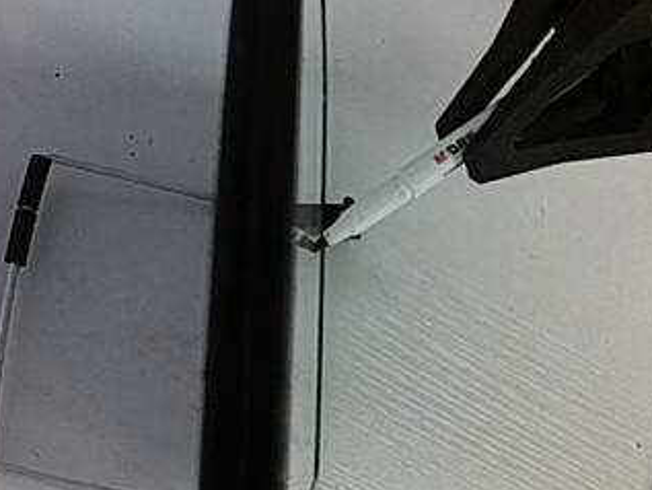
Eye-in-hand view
1. Estimate the extra distance from the camera to pixel (620,462) compared with pixel (134,266). Report lengths in mm.
Subtracting the depth of pixel (134,266) from that of pixel (620,462) gives 55 mm.
2. Estimate the extra distance from the camera to pixel (539,225) compared with pixel (426,443). Report lengths in mm.
Subtracting the depth of pixel (426,443) from that of pixel (539,225) gives 81 mm.
3. Depth to pixel (626,476), please. Report lengths in mm.
From the lens, pixel (626,476) is about 386 mm away.
4. Depth to pixel (175,445), please. Report lengths in mm.
In camera coordinates, pixel (175,445) has a depth of 308 mm.
